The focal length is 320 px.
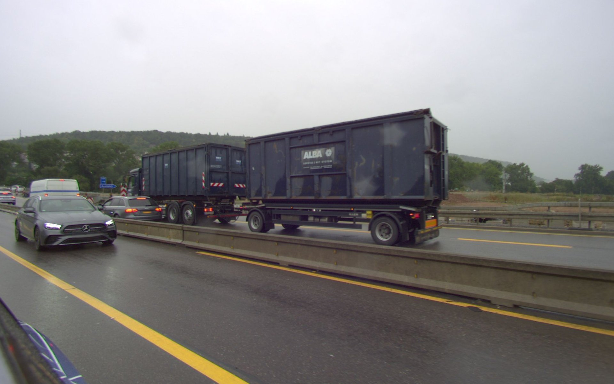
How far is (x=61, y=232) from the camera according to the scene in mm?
9158

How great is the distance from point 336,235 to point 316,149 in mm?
2894

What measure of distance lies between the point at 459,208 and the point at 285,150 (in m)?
5.99

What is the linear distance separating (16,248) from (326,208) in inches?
351

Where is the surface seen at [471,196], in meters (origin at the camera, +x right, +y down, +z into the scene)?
(4.16, 0.14, 7.86)

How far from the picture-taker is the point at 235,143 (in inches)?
582

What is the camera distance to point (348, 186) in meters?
10.0

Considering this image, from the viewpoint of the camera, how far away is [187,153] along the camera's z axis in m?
15.5

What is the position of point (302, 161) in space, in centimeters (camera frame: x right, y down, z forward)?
(0, -100, 1101)

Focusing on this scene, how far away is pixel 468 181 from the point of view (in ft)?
26.1

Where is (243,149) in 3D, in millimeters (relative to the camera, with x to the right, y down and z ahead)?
(-2789, -1894, 15164)

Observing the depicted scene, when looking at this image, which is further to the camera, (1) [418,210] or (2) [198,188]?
(2) [198,188]

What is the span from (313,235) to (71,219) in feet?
24.4

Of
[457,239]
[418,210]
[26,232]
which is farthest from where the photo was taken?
[26,232]

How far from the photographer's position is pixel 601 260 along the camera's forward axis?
6.86 m

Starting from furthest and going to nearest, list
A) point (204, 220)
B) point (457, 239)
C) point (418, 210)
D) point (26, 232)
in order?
point (204, 220) → point (26, 232) → point (418, 210) → point (457, 239)

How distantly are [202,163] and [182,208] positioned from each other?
2592mm

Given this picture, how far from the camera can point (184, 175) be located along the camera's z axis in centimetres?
1580

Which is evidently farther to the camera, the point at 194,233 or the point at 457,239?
the point at 194,233

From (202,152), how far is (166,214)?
10.4 ft

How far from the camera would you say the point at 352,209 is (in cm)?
1000

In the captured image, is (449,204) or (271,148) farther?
(271,148)

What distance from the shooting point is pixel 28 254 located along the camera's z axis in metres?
8.15
